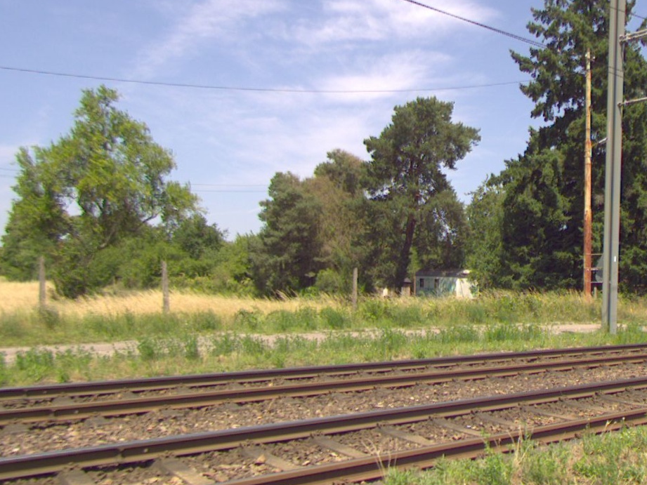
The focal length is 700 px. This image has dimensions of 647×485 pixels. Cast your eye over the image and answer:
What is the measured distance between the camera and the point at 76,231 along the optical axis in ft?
122

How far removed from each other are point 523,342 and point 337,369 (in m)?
5.42

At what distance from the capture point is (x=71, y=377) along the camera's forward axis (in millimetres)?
9855

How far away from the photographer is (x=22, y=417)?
287 inches

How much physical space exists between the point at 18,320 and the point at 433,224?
113 feet

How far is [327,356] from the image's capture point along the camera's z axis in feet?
39.5

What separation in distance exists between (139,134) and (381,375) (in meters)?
29.9

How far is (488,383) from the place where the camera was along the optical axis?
382 inches

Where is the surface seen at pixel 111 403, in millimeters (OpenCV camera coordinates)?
(-2192, 1641, 7695)

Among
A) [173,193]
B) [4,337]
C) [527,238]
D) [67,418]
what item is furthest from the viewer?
[527,238]

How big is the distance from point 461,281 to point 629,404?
42.7 metres

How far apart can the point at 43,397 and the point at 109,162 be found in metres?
28.1

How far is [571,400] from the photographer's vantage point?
8369 mm

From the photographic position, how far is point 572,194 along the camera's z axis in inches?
1513

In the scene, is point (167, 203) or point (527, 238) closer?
point (167, 203)

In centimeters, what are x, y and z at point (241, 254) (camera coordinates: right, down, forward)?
(-813, 126, 7360)

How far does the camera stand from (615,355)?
549 inches

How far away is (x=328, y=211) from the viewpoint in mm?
60827

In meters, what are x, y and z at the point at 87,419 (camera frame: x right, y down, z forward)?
(-2.40, 1.77, 7.57)

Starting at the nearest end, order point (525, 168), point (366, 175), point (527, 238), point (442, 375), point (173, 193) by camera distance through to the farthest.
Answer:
point (442, 375) → point (173, 193) → point (525, 168) → point (527, 238) → point (366, 175)

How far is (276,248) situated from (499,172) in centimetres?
2334

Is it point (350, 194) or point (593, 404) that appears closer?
point (593, 404)
